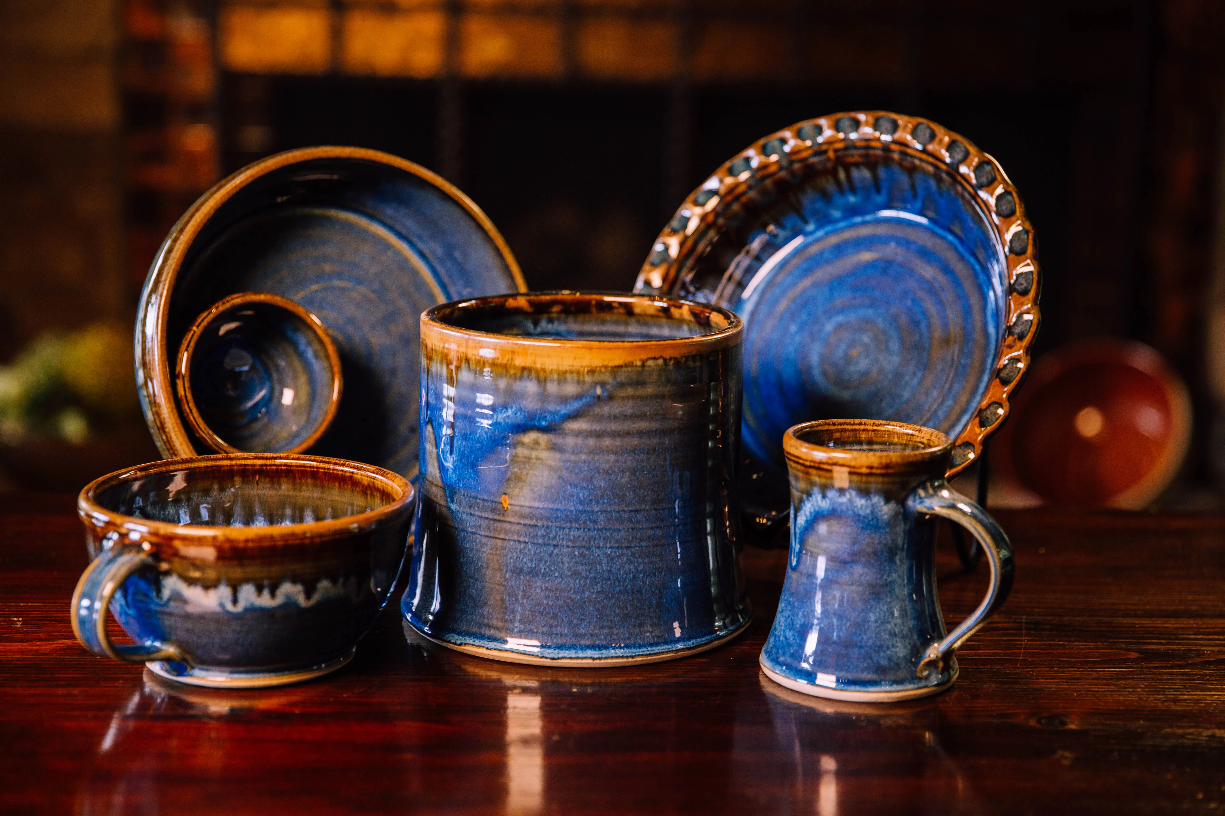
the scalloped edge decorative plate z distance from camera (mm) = 870
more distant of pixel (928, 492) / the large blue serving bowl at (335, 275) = large blue serving bowl at (335, 275)
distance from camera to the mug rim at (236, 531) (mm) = 699
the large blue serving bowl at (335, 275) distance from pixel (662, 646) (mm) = 267
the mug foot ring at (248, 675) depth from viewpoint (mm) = 732
